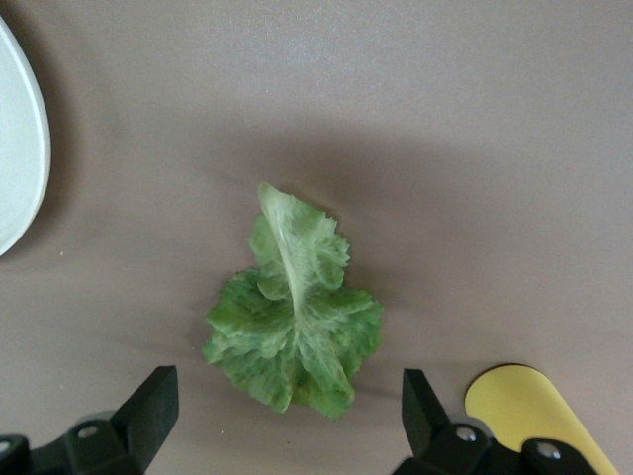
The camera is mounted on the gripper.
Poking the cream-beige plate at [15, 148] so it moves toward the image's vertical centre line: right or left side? left
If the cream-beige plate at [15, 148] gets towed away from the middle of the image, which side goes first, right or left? left
